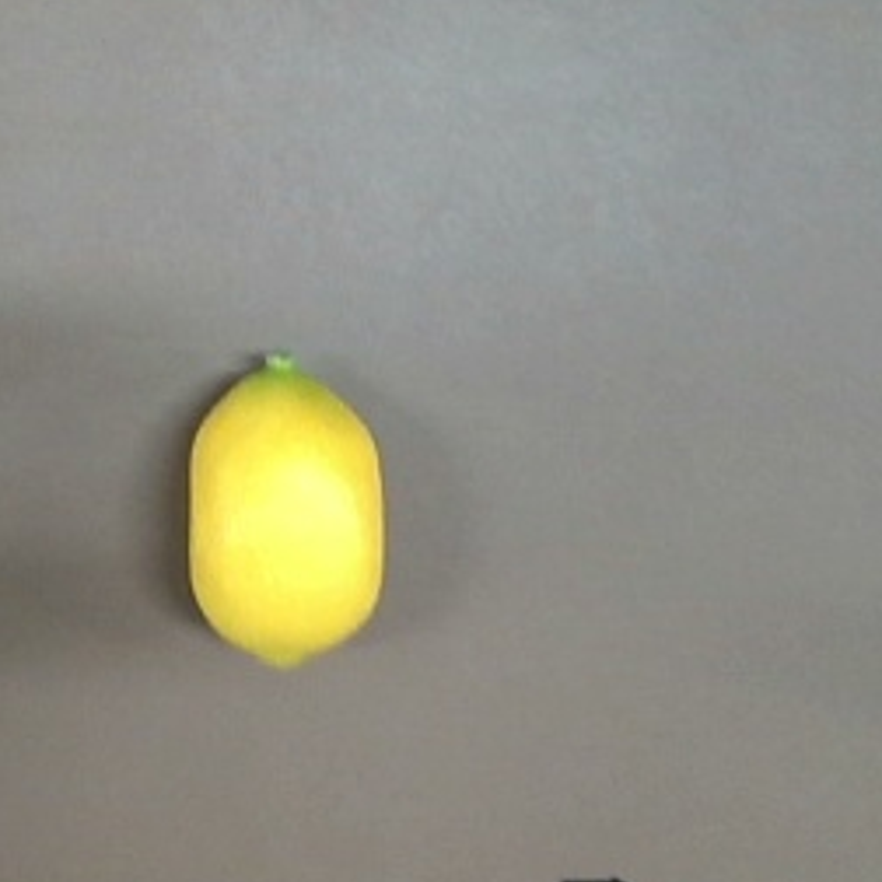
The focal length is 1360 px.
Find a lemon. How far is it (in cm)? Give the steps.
Location: (288, 491)
Edges: (287, 358), (287, 666)
Span in the image = 666 − 358 = 308 px
True span ≈ 9.2 cm
Depth = focal length × true span / span in the image = 1360 × 9.2 / 308 = 40.6 cm
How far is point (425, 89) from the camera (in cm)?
42.3
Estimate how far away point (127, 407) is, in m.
0.433
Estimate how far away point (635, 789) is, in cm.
45.7
